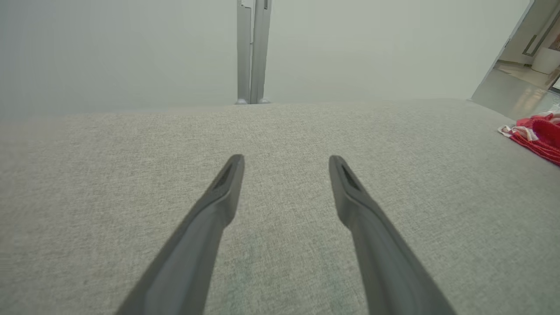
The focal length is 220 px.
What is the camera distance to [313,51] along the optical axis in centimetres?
58.4

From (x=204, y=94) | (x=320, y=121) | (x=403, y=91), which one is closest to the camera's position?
(x=320, y=121)

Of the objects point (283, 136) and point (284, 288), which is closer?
point (284, 288)

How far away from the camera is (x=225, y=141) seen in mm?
218

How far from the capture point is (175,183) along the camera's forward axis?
0.542ft

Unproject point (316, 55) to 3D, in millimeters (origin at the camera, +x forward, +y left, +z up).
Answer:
(592, -105, 265)

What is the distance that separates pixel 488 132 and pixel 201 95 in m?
0.60

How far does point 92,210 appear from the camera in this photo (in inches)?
5.44

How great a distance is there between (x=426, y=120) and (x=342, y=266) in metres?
0.30

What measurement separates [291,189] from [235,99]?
0.48m

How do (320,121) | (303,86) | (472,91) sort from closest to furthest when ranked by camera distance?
(320,121) < (303,86) < (472,91)

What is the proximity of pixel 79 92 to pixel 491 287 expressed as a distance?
71.9cm

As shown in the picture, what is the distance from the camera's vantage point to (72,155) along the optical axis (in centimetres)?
17.8

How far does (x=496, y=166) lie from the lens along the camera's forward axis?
0.25 m

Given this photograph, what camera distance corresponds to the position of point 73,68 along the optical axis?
439mm

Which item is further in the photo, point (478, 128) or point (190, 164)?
point (478, 128)

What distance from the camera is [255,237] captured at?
137 mm

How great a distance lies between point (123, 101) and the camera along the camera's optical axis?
511 mm

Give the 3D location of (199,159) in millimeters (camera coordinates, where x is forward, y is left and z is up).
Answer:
(191, 72, -8)

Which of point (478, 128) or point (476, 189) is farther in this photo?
point (478, 128)

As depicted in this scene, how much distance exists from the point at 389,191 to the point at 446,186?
0.221 feet

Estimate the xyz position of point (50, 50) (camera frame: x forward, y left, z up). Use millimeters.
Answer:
(406, 465, 203)

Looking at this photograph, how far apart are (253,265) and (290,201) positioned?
0.177ft
